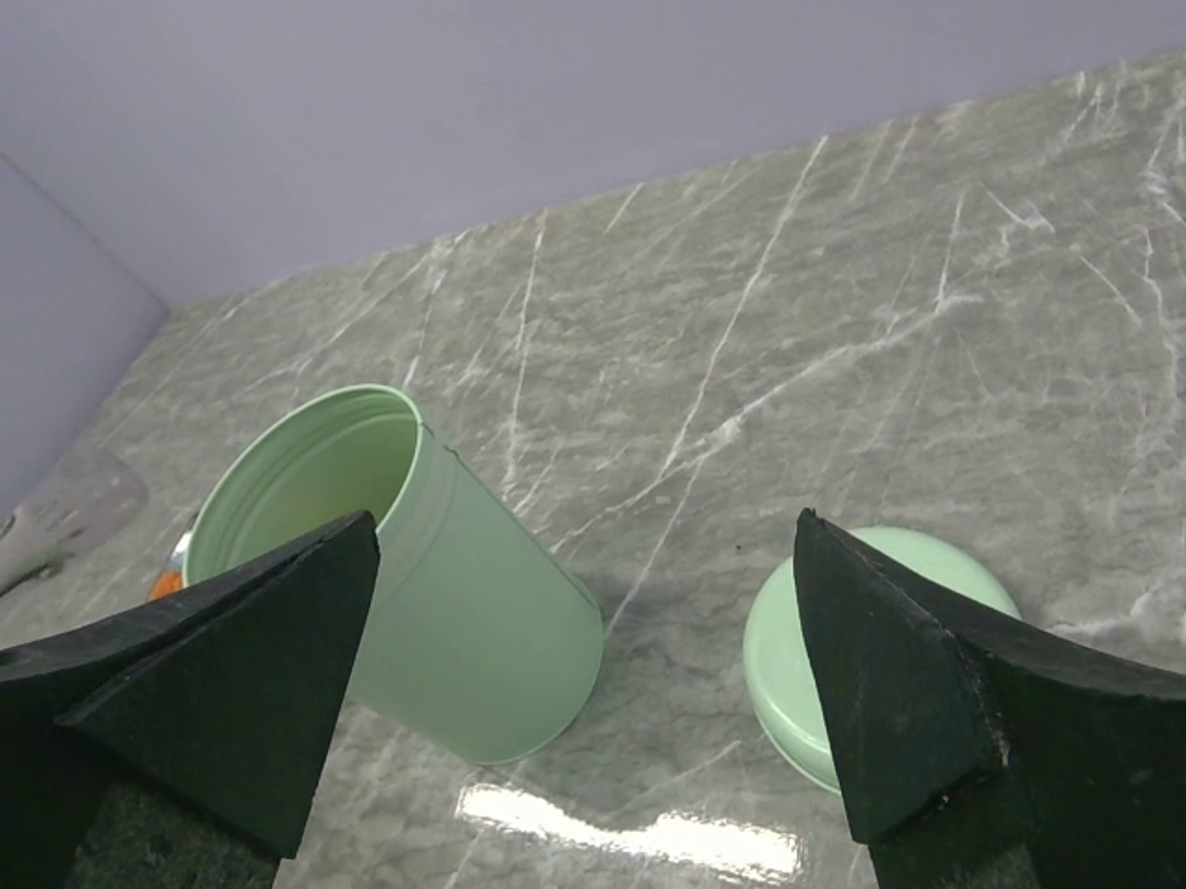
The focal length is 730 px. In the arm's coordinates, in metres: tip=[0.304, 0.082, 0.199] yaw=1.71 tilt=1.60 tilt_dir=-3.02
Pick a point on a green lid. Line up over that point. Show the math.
Green lid: pixel (781, 680)
Where the gripper would land: (807, 790)
Error right in the image ≈ 0.002 m
Error up in the image ≈ 0.034 m
Image right, in the arm's axes = (cos(yaw), sin(yaw)) = (cos(1.71), sin(1.71)) = (-0.139, 0.990)
Image up, in the arm's axes = (-sin(yaw), cos(yaw)) = (-0.990, -0.139)
Move = error right × image right + error up × image up = 0.002 × (-0.139, 0.990) + 0.034 × (-0.990, -0.139) = (-0.034, -0.003) m
Goal = tip + move = (0.304, 0.082) + (-0.034, -0.003) = (0.270, 0.079) m
Length of the move = √((-0.034)² + (-0.003)²) = 0.034 m
Lined up before the move (within 0.02 m)? 0.034 ≥ 0.02, so no
